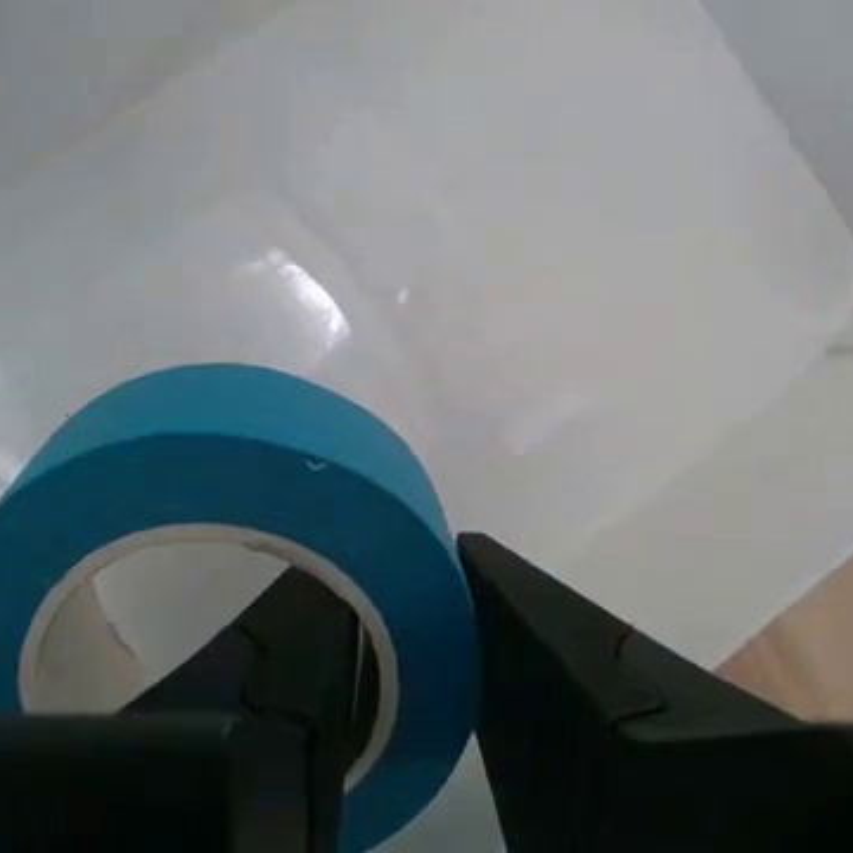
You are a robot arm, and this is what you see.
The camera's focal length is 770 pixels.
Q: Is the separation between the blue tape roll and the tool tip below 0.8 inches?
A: no
